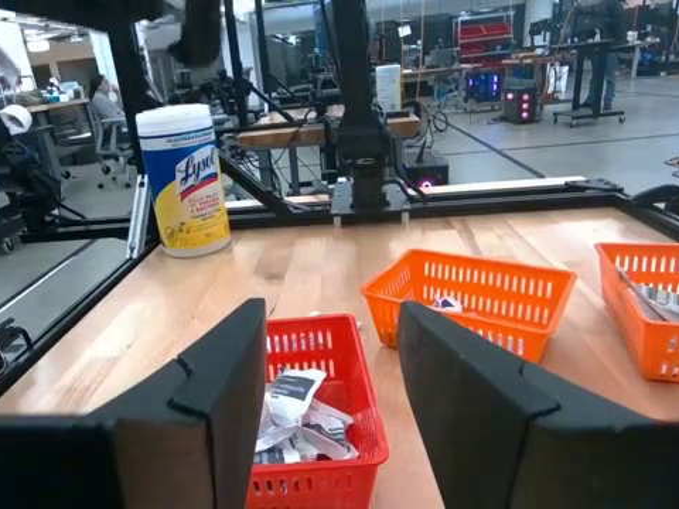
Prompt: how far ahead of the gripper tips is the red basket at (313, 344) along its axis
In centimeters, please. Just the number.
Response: 23.1

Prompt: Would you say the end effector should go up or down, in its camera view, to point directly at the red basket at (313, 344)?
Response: down

